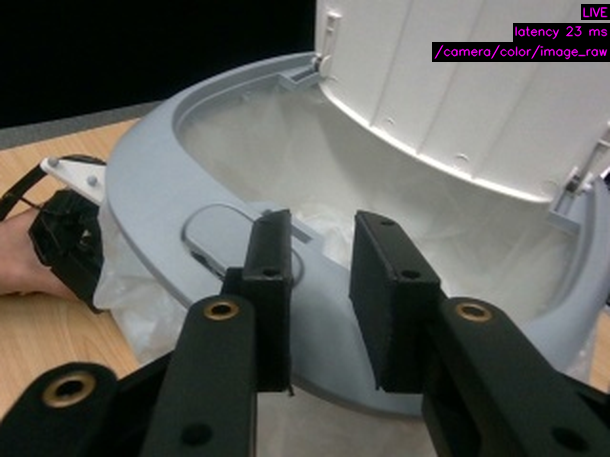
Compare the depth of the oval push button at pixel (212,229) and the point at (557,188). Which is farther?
The point at (557,188) is more distant.

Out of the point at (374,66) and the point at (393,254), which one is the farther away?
The point at (374,66) is the farther one.

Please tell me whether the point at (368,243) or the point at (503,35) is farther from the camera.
The point at (503,35) is further.

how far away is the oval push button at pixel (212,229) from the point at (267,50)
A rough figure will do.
Roughly 70 inches in a straight line.

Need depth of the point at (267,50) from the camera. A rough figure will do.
Its depth is about 68 inches.

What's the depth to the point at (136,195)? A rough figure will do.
The camera is 5 inches from the point at (136,195).

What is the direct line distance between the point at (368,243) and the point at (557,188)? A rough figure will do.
Around 6 inches.

